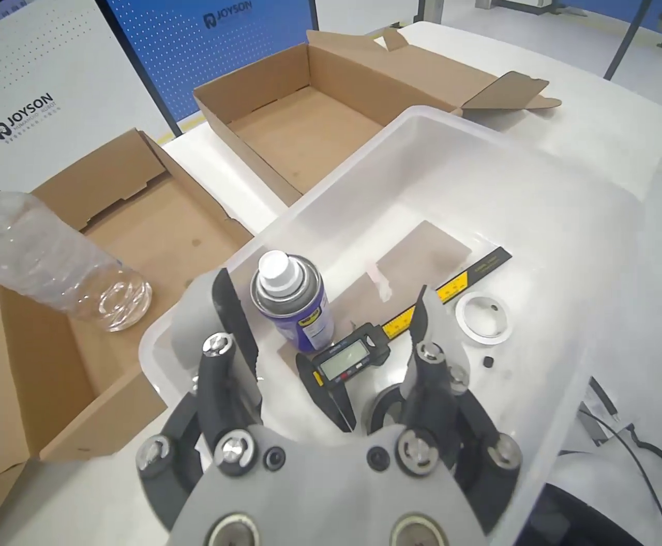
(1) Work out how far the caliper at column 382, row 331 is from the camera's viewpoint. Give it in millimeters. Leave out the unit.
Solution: 200
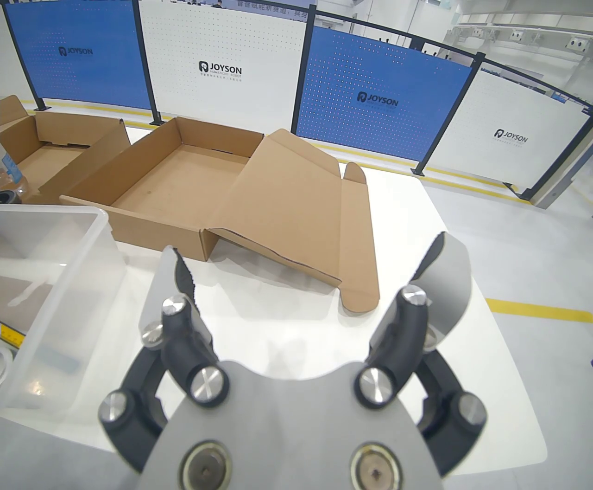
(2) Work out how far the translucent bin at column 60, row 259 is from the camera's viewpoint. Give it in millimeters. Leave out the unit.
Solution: 285
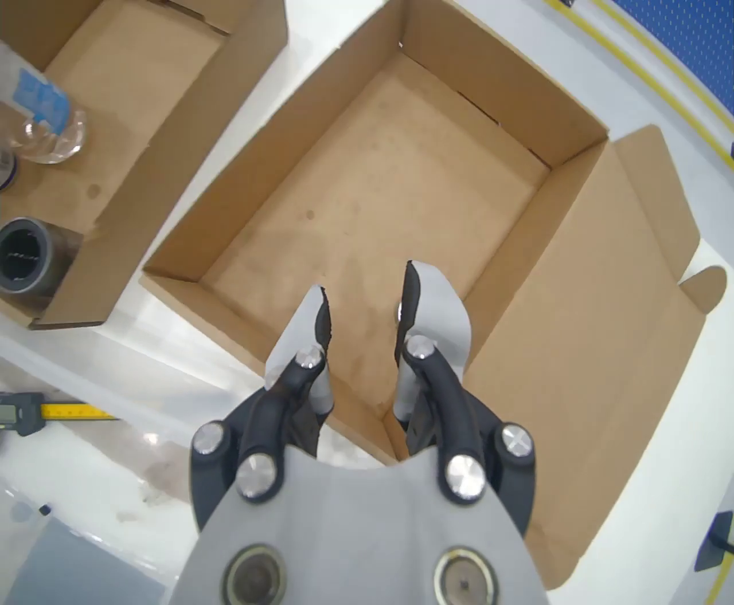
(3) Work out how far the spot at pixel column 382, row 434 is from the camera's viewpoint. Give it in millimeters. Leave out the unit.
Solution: 204
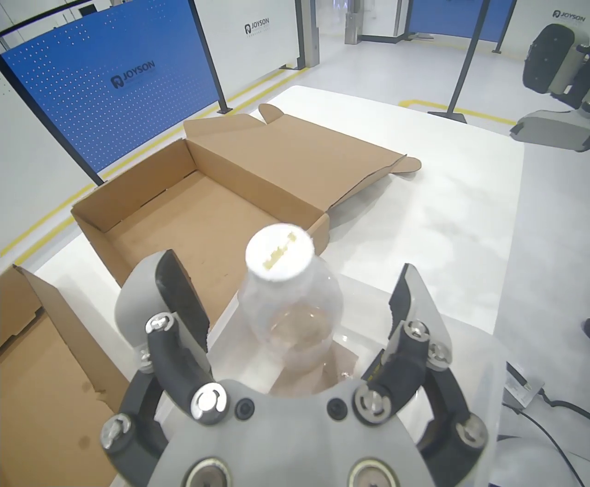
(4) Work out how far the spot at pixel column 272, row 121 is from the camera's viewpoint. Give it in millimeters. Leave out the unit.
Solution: 519
